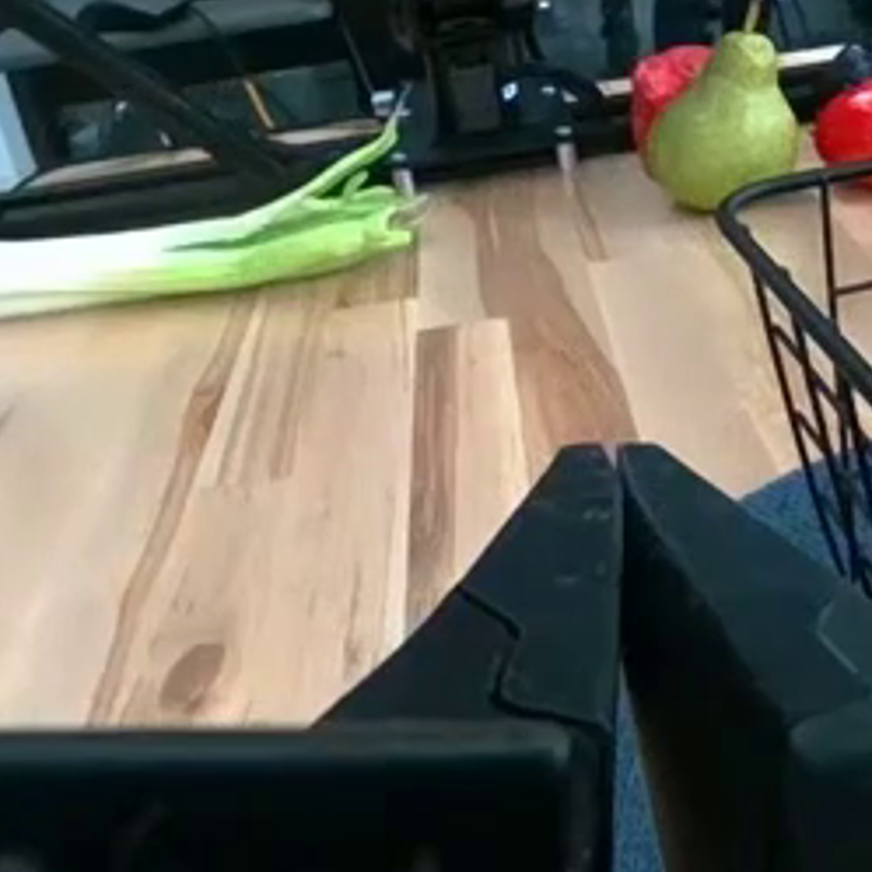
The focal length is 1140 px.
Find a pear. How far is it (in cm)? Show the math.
Position in the image: (726, 134)
Edges: (644, 160), (779, 92)
Size in the image = sqrt((779 - 644)^2 + (160 - 92)^2) = 151 px
Actual size ≈ 8.1 cm
Depth = focal length * actual size / size in the image = 1140 * 8.1 / 151 = 61.2 cm
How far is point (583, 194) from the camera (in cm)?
68.1
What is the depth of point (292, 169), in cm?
73.7
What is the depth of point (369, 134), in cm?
81.1
